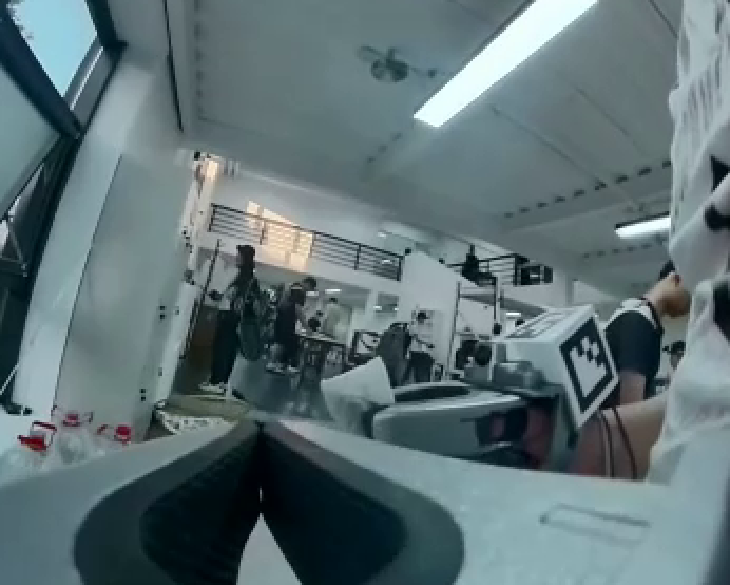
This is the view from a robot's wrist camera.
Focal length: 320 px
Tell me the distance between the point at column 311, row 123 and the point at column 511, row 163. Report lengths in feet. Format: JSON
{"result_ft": 6.1}
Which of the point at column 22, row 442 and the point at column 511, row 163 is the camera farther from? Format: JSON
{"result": "point at column 511, row 163"}
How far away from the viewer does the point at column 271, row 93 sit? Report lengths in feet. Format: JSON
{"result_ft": 7.2}
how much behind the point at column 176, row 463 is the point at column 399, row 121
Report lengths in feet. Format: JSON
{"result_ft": 7.9}
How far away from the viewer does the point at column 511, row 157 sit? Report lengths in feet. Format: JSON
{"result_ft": 9.1}
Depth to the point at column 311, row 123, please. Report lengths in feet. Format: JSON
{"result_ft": 8.5}
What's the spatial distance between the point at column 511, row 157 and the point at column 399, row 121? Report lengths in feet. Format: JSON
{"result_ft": 3.5}
